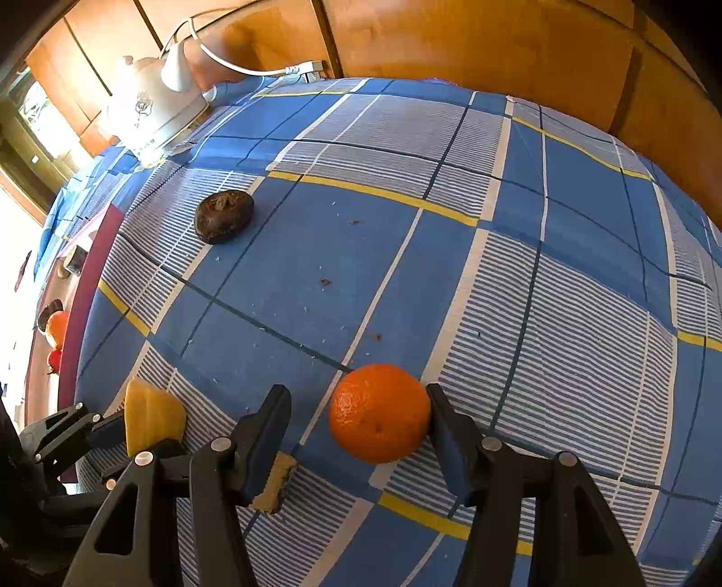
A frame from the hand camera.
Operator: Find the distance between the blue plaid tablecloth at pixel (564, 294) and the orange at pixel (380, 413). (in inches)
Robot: About 4.8in.
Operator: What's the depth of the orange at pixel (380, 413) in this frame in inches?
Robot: About 3.5in.
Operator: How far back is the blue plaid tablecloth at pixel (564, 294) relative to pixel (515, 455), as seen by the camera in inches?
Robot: About 2.3in.
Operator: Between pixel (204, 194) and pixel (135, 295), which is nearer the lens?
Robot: Pixel (135, 295).
